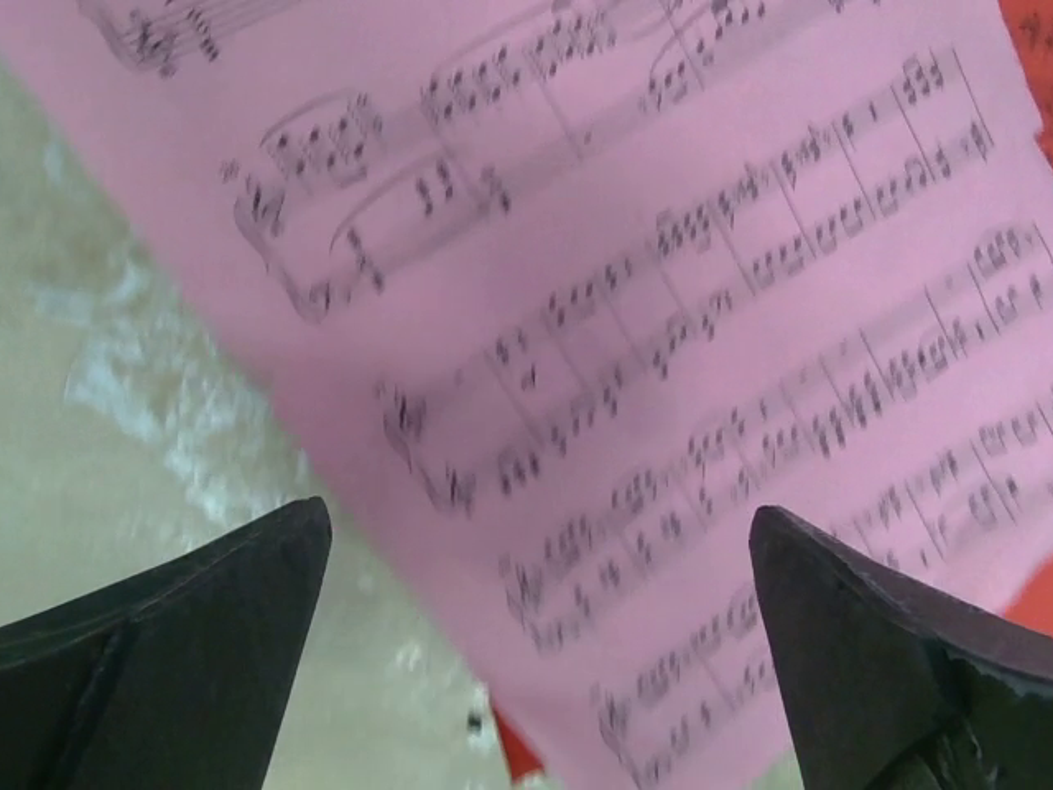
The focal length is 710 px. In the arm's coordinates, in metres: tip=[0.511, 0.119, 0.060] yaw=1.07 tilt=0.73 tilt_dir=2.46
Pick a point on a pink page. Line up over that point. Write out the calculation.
Pink page: at (624, 259)
Going straight down, the gripper lands at: (520, 472)
Error right in the picture ≈ 0.027 m
Error up in the picture ≈ 0.056 m
Picture right, in the arm's axes = (cos(yaw), sin(yaw)) = (cos(1.07), sin(1.07)) = (0.480, 0.877)
Picture up, in the arm's axes = (-sin(yaw), cos(yaw)) = (-0.877, 0.480)
Move = error right * picture right + error up * picture up = 0.027 * (0.480, 0.877) + 0.056 * (-0.877, 0.480) = (-0.036, 0.051) m
Goal = tip + move = (0.511, 0.119) + (-0.036, 0.051) = (0.475, 0.170) m
Length of the move = sqrt((-0.036)^2 + 0.051^2) = 0.062 m
Lined up before the move (within 0.02 m)? 0.062 >= 0.02, so no
